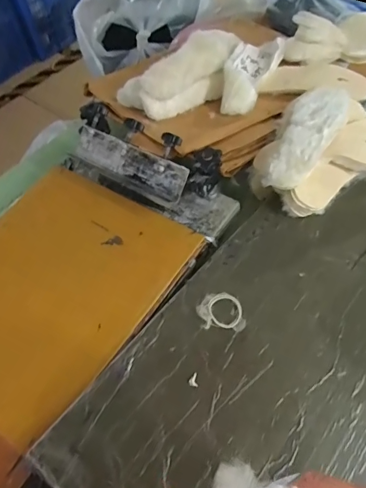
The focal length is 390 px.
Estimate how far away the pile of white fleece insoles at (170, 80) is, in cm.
80.4
